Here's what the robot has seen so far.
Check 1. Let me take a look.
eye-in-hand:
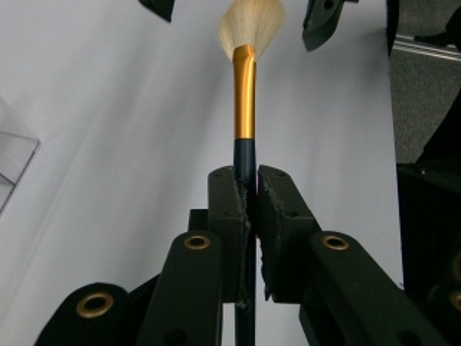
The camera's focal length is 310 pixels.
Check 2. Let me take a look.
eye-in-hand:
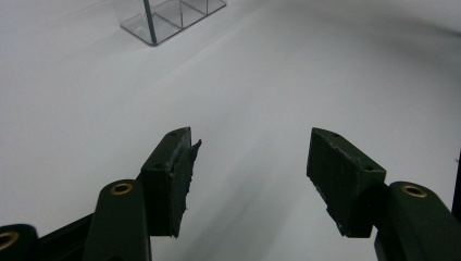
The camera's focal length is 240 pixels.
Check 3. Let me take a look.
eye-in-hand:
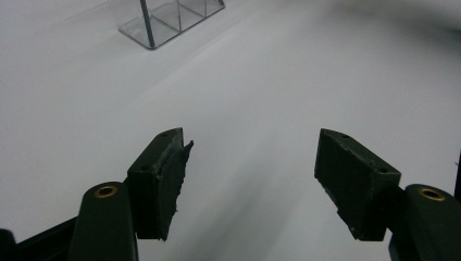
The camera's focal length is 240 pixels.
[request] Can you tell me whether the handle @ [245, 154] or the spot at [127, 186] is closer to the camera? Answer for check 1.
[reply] the handle @ [245, 154]
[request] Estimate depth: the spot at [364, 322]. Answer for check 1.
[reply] 4.9 cm
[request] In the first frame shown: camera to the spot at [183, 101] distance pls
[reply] 27.5 cm
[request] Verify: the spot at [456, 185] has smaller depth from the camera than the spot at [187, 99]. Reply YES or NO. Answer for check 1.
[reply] NO
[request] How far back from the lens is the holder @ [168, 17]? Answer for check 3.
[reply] 24.1 cm
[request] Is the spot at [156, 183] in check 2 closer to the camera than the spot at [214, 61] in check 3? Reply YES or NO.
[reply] YES
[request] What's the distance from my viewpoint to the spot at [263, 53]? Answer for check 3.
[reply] 26.0 cm
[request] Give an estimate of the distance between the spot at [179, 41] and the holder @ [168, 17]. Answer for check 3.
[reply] 2.6 cm
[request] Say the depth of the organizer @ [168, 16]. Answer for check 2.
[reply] 23.9 cm
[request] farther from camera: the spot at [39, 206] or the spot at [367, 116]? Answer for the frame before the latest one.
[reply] the spot at [367, 116]
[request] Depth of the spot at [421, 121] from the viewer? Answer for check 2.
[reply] 22.4 cm
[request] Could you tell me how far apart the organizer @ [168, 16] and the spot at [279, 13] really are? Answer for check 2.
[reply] 14.9 cm
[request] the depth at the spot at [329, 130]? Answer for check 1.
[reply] 27.3 cm
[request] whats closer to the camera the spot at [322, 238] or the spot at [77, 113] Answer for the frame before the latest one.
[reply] the spot at [322, 238]
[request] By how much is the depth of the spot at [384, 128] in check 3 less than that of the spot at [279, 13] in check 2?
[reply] 9.1 cm
